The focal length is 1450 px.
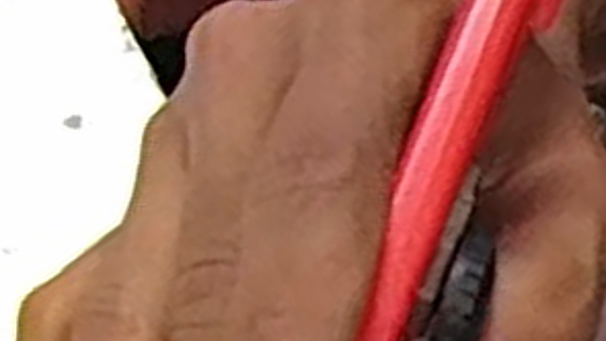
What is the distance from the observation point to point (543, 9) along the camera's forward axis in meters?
0.218

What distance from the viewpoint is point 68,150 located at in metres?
0.487

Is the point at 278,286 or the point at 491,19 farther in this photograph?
the point at 491,19

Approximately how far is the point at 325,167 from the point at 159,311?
0.134 feet

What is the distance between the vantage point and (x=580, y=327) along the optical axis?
0.708ft

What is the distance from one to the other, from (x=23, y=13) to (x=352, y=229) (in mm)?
268

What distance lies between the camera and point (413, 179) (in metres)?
0.201

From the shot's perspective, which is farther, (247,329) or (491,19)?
(491,19)

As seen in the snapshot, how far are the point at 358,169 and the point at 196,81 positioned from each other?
5.4 cm

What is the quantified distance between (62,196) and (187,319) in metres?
0.294

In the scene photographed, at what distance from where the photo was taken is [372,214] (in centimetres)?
19.4

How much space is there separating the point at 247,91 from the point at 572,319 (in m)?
0.061

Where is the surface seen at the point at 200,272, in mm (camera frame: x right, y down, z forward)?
(-15, 15, 216)

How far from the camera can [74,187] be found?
0.501 m

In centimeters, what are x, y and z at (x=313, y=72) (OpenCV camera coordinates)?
(0.1, -1.4, 21.7)

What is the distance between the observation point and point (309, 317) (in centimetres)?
18.4

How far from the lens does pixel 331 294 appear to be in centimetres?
18.6

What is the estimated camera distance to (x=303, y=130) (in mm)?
204

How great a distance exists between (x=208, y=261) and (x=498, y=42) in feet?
0.174

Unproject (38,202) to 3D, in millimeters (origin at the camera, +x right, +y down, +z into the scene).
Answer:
(-92, 11, 497)
